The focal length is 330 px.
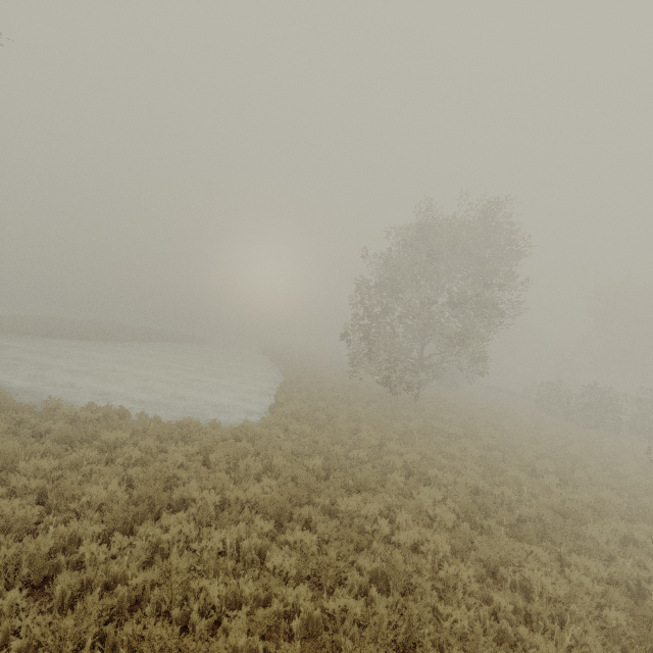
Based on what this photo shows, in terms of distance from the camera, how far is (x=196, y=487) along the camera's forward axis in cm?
753

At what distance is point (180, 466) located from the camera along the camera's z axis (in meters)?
8.88

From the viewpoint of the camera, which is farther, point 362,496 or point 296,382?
point 296,382

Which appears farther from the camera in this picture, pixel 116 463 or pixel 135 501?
pixel 116 463

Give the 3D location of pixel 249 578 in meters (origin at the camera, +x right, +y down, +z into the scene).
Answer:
(-1.27, 4.16, 5.40)

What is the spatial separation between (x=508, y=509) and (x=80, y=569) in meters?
10.1

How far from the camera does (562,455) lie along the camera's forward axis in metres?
14.9

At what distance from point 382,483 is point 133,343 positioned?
3493 centimetres

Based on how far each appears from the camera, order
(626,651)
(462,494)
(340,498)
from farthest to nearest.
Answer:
(462,494) > (340,498) > (626,651)

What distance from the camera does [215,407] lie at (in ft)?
52.6

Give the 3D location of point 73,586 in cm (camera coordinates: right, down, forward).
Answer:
(-360, 370, 465)

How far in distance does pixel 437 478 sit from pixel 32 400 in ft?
49.9

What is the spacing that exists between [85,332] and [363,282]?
29844 mm

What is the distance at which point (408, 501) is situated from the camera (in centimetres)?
797

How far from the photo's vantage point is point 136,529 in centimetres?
597

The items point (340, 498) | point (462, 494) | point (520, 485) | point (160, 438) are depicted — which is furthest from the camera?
point (520, 485)

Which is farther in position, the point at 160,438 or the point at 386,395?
the point at 386,395

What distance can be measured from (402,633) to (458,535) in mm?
2975

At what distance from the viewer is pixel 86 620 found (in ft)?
12.9

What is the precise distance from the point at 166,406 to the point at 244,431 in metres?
5.76
